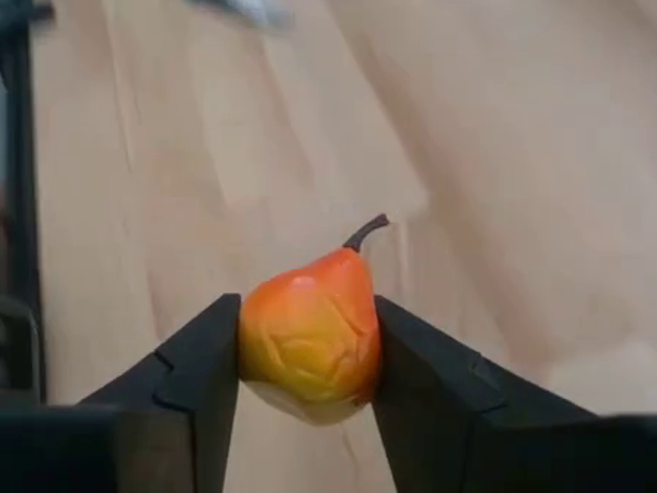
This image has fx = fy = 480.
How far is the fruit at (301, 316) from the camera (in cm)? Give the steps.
Actual span: about 2.5 cm
Edge pixels: (241, 312), (376, 321)
Apparent span = sqrt((376 - 241)^2 + (321 - 312)^2) = 135 px
Distance = focal length * actual span / apparent span = 480 * 2.5 / 135 = 8.9 cm
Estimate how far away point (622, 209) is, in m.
0.196
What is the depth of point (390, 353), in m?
0.085
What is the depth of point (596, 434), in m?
0.040
